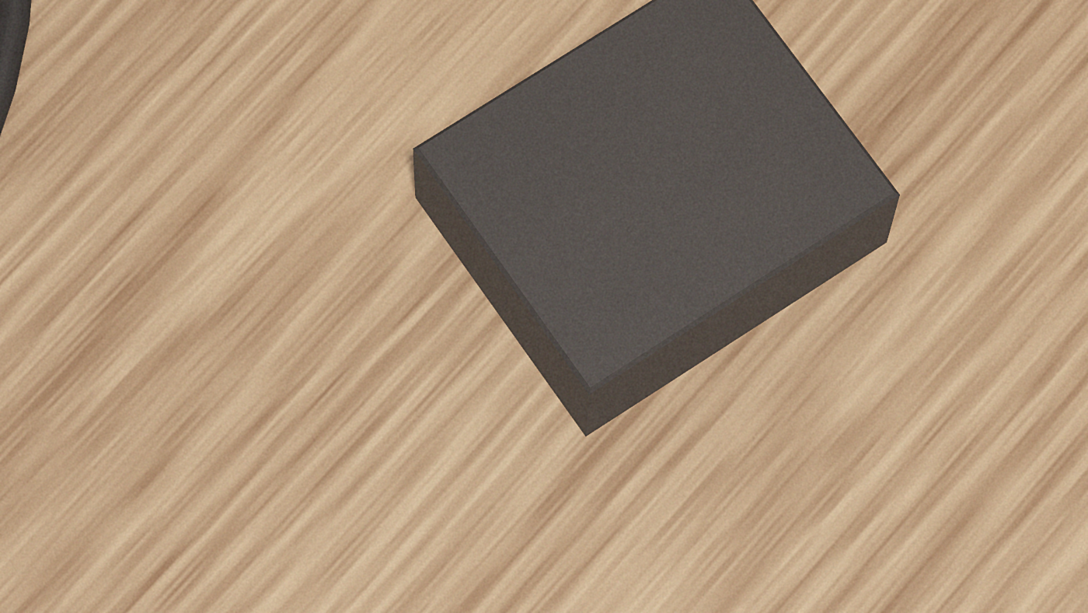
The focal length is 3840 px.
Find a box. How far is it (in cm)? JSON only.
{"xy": [653, 198], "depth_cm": 71.6}
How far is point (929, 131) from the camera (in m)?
0.751
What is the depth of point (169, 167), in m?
0.746
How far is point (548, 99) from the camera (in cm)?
72.3
